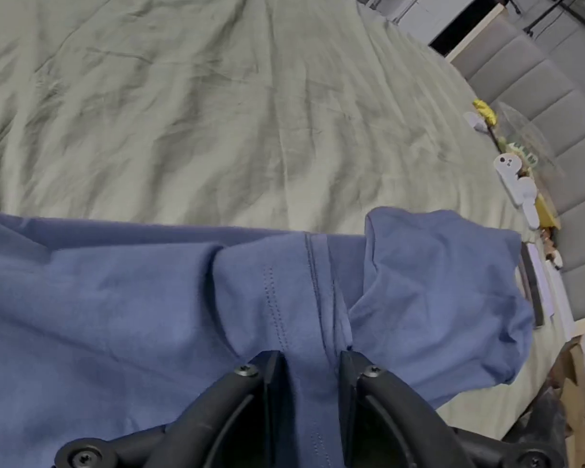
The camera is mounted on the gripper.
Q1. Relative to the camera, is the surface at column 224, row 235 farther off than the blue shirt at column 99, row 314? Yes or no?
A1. Yes

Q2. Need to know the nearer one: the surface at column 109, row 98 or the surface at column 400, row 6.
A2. The surface at column 109, row 98

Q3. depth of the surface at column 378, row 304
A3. About 6.0 in

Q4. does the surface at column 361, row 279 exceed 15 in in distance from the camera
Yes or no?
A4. No

